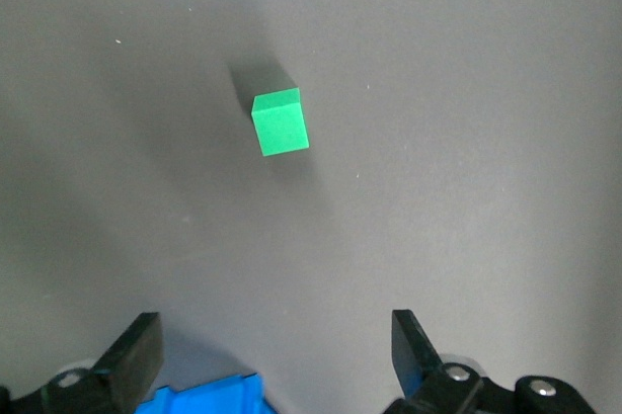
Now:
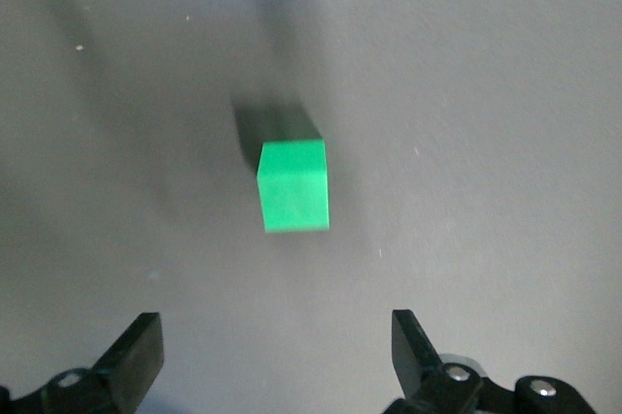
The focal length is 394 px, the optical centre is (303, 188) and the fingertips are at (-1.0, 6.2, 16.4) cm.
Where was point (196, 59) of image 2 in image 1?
[198, 38]
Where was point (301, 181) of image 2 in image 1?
[283, 112]
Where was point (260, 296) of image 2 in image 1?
[271, 227]
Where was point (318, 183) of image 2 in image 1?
[296, 111]
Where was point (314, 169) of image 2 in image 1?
[292, 103]
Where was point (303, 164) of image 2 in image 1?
[284, 101]
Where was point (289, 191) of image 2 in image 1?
[276, 120]
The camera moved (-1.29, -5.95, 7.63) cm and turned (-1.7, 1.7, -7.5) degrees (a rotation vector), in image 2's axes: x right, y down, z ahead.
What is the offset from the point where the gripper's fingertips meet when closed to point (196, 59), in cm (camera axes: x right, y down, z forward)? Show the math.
Match in image 1: (198, 38)
Lens distortion: small
Corrected for the turn = (198, 38) rotated by (1.7, -1.7, 7.5) degrees = (206, 10)
Parallax in y = 10 − 59 = -49 px
Pixels from centre = 10 − 188 = -178 px
Depth = (focal length × move down − pixels from centre × move ahead) / parallax = (394 × (-5.95) − (-178) × 7.63) / (-49) = (-2344.3 − (-1358.14)) / (-49) = -986.16 / (-49) = 20.1 cm
Right of the camera = (x − centre x) × depth / focal length = (196 − 303) × 20.1 / 394 = -5.5 cm
Down from the camera = (y − centre y) × depth / focal length = (59 − 188) × 20.1 / 394 = -6.6 cm
Offset = (right, down, depth) − fingertips = (-5.5, -6.6, 20.1) − (-1.0, 6.2, 16.4) = (-4.5, -12.8, 3.7) cm
Would the fingertips close on that exact spot? no
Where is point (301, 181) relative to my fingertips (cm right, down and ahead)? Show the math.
Match in image 1: (283, 112)
Lens distortion: small
Corrected for the turn = (283, 112) rotated by (1.7, -1.7, 7.5) degrees = (282, 97)
Parallax in y = 97 − 181 = -84 px
Pixels from centre = 97 − 188 = -91 px
Depth = (focal length × move down − pixels from centre × move ahead) / parallax = (394 × (-5.95) − (-91) × 7.63) / (-84) = (-2344.3 − (-694.33)) / (-84) = -1649.97 / (-84) = 19.6 cm
Right of the camera = (x − centre x) × depth / focal length = (301 − 303) × 19.6 / 394 = -0.1 cm
Down from the camera = (y − centre y) × depth / focal length = (181 − 188) × 19.6 / 394 = -0.3 cm
Offset = (right, down, depth) − fingertips = (-0.1, -0.3, 19.6) − (-1.0, 6.2, 16.4) = (0.9, -6.5, 3.2) cm
Would the fingertips close on that exact spot? no
